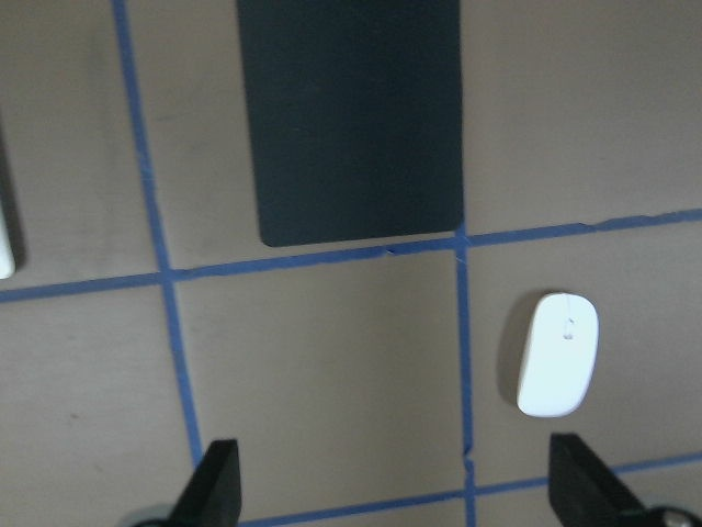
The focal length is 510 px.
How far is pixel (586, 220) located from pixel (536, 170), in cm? 6.2 cm
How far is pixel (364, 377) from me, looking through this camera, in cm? 43.8 cm
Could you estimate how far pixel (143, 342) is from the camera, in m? 0.414 m
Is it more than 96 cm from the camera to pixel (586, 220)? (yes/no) No
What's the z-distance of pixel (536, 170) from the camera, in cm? 41.1 cm
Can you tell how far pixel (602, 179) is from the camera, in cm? 41.8 cm
